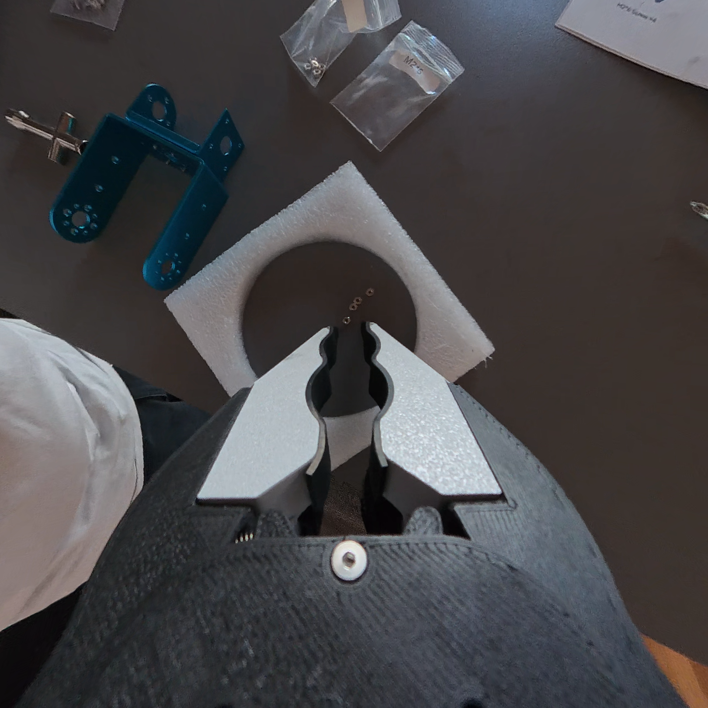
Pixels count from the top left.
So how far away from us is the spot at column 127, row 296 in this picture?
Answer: around 163 mm
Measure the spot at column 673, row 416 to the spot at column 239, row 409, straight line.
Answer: around 200 mm
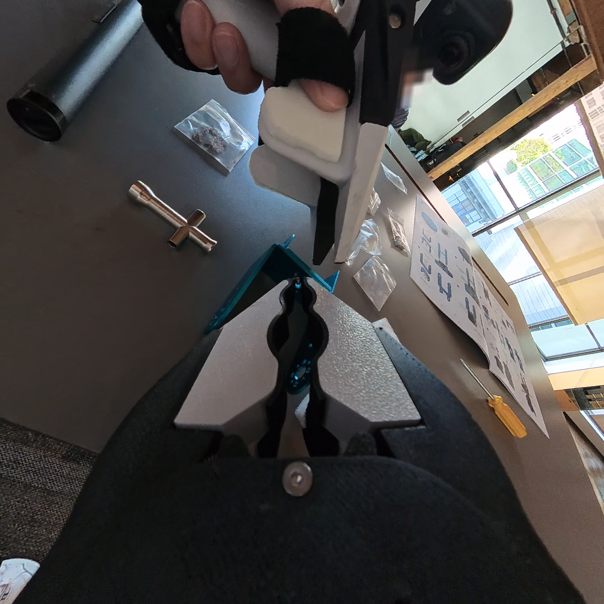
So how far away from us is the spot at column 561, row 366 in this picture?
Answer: around 4906 mm
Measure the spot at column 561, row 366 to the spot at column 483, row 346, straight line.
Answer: around 6679 mm
